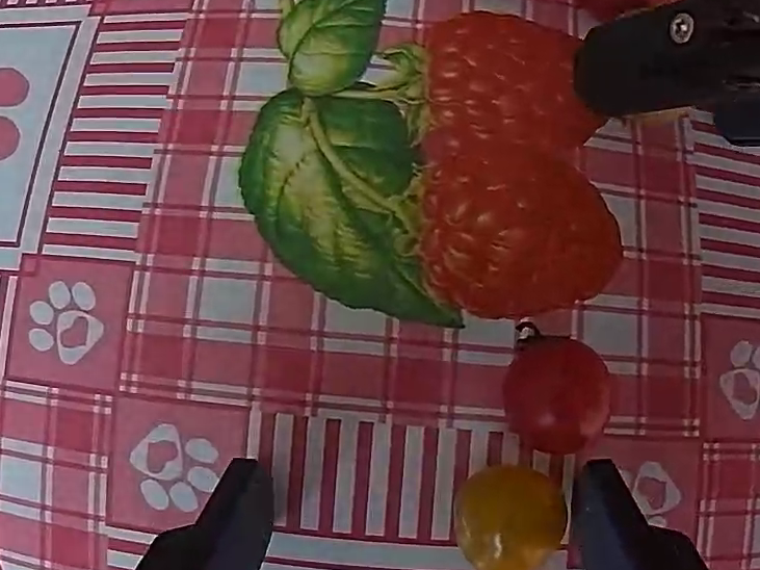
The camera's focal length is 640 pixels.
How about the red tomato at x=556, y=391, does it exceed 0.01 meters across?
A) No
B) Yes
B) Yes
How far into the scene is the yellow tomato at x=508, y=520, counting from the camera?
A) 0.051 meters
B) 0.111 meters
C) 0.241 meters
B) 0.111 meters
